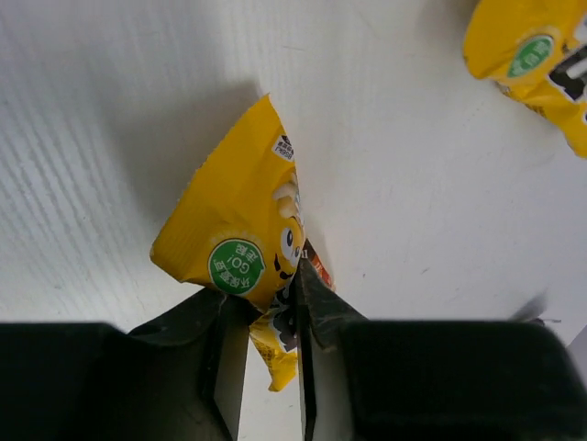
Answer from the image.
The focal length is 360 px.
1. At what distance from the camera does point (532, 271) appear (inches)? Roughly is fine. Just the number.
12
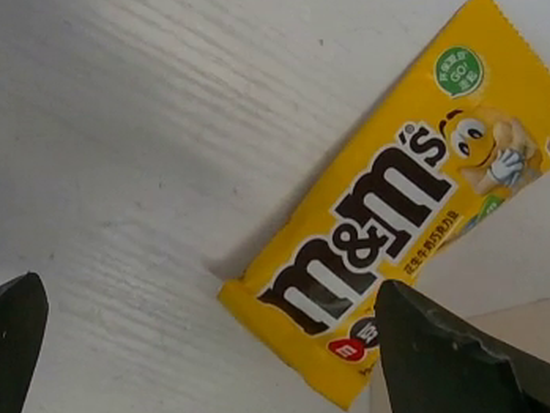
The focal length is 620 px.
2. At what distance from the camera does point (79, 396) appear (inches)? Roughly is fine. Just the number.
8
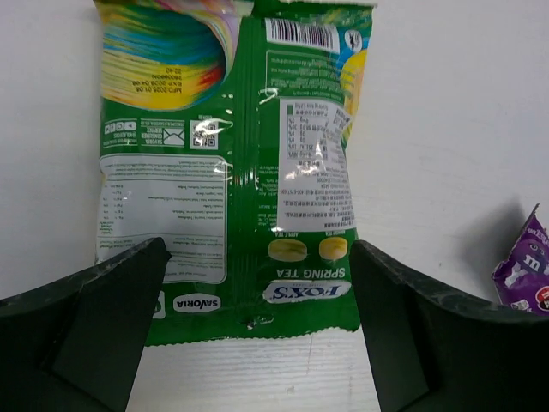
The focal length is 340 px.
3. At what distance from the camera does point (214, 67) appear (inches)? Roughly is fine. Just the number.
6
